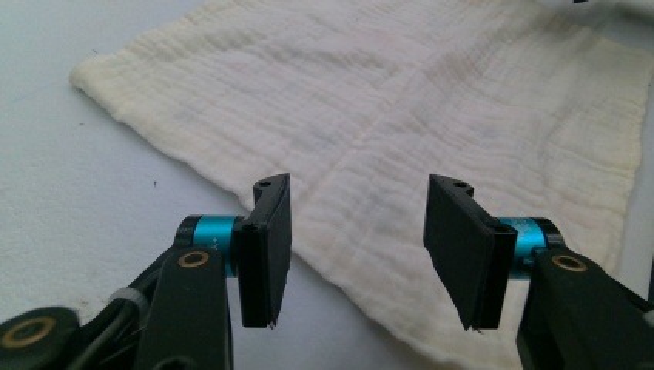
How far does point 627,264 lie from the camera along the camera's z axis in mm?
151

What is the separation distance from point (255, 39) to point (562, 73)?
0.717ft

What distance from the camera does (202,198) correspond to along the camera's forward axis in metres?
0.15

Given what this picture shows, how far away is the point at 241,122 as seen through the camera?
18.3 centimetres

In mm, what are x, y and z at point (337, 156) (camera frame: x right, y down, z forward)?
(5, -15, 174)

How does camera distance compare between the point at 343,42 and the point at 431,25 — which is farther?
the point at 431,25

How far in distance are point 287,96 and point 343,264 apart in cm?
10.8

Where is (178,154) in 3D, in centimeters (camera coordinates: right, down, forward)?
(-7.4, -1.5, 16.6)

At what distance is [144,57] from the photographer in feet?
0.69

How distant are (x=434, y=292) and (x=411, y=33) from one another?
0.649 feet

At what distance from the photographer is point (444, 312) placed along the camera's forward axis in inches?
5.17

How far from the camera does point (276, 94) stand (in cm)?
19.8

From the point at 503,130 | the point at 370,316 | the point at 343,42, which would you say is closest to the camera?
the point at 370,316

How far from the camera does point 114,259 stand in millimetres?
132

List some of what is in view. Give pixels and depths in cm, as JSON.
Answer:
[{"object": "cloth", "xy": [401, 99], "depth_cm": 20.5}]

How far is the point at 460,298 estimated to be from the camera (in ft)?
0.27

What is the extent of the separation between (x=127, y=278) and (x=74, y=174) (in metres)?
0.06

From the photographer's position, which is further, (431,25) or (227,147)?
(431,25)
